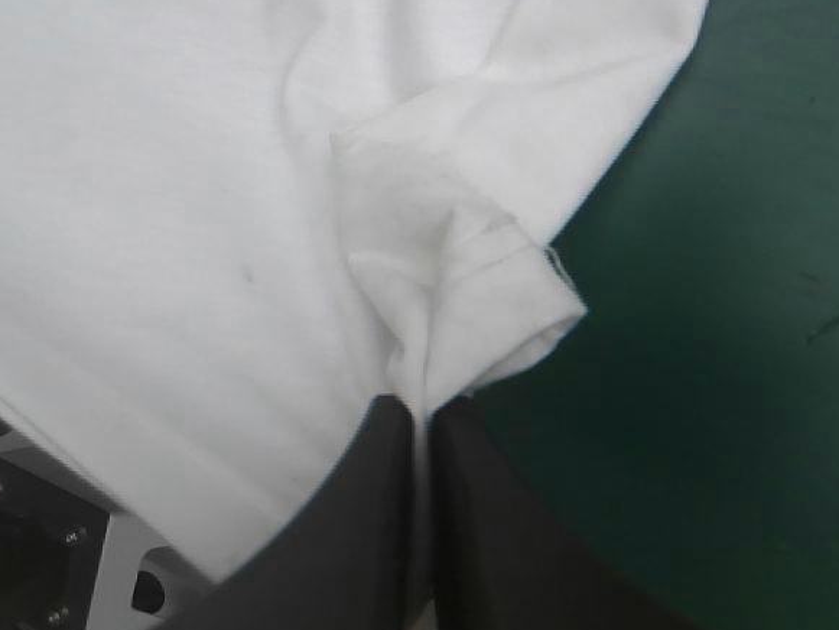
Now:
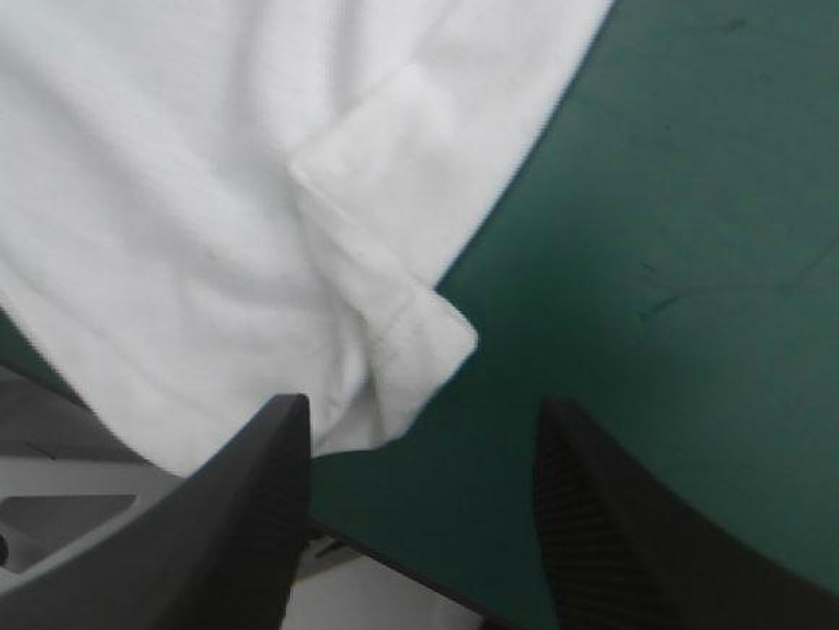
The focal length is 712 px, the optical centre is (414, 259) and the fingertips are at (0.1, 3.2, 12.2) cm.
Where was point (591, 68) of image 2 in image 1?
[708, 33]
